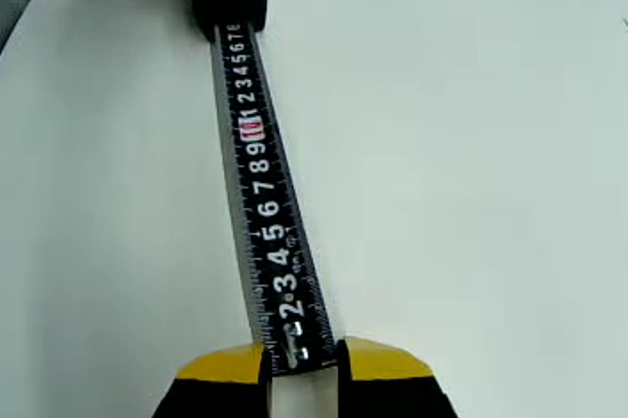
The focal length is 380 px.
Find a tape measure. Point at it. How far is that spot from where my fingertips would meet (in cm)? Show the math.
Where the fingertips would meet: pixel (304, 338), depth ~ 12.5 cm
Tape measure: pixel (292, 326), depth ~ 12.2 cm
Forward = object depth - fingertip depth = 12.2 - 12.5 = -0.3 cm
Right of the fingertips ~ -0.4 cm
Down from the fingertips ~ -0.7 cm
Total distance = sqrt(forward**2 + right**2 + down**2) = sqrt((-0.3)**2 + (-0.4)**2 + (-0.7)**2) = 0.9 cm
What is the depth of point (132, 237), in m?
0.152
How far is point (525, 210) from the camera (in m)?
0.151
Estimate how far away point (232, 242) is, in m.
0.150
